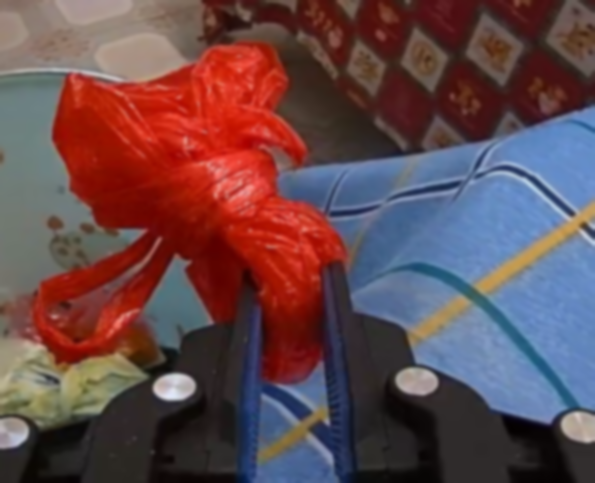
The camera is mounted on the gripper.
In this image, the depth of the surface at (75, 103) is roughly 11.7cm.
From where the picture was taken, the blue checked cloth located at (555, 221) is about 23.6cm away.
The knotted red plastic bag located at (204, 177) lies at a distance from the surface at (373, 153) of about 102.3cm.
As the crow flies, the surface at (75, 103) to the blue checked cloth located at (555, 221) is 21.2cm.
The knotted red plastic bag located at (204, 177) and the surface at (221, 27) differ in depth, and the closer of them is the knotted red plastic bag located at (204, 177).
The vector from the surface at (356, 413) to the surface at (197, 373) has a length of 2.6cm.
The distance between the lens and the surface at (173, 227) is 11.7cm.
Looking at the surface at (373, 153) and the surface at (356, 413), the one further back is the surface at (373, 153).
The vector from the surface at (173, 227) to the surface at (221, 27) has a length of 119.5cm.
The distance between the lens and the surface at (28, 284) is 37.1cm.
